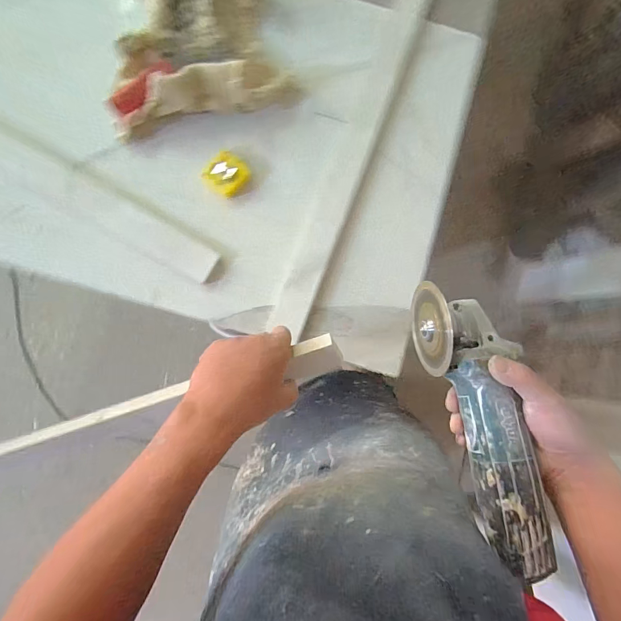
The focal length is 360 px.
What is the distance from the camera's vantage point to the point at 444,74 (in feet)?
1.98

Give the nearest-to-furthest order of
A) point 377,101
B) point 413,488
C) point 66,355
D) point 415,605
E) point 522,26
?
1. point 415,605
2. point 413,488
3. point 377,101
4. point 66,355
5. point 522,26

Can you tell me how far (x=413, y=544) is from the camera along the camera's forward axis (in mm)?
280

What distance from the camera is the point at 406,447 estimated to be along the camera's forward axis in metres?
0.52

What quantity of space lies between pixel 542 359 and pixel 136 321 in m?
1.49

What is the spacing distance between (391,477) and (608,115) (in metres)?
1.50

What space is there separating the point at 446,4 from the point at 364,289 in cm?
50.8

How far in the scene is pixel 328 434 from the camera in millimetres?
634

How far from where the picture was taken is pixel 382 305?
0.56 metres

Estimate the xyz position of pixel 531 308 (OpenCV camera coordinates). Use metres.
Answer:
(0.815, -0.007, 1.337)

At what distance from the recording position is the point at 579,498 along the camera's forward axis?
33.1 centimetres

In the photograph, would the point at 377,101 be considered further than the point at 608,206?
No

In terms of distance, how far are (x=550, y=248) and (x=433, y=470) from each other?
1.33 meters

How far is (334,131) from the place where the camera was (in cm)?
57.3

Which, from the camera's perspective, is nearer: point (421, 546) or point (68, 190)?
point (421, 546)

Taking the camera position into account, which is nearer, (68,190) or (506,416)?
(506,416)

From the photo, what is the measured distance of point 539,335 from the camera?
1340 millimetres

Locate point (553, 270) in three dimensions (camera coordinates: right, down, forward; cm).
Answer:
(84.1, -13.9, 125.7)

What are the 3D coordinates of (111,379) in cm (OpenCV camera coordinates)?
(-69.8, 24.1, 127.2)

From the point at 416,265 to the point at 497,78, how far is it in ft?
5.19

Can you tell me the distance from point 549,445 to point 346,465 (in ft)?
0.78

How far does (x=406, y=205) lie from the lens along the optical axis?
566mm

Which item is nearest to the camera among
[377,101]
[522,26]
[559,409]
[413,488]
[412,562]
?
[412,562]
